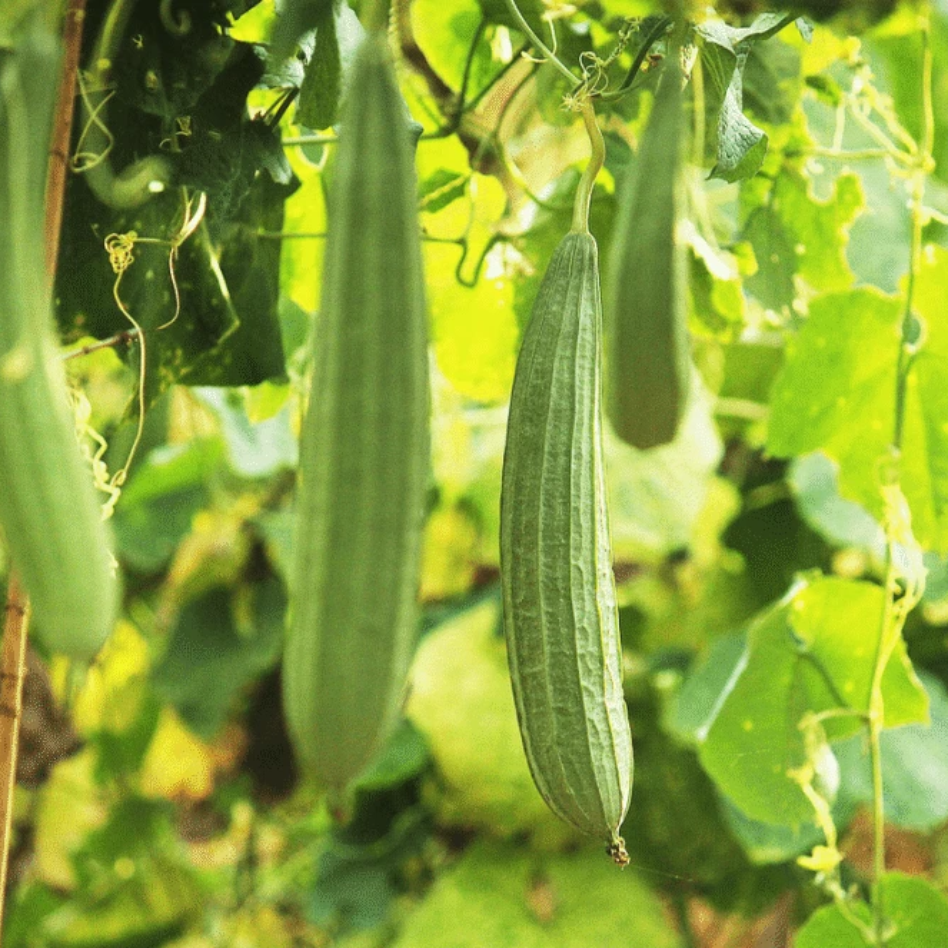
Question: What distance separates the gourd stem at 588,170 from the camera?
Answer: 921 millimeters

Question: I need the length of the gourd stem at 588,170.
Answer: 61 millimeters

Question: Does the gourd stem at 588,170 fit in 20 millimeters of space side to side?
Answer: yes

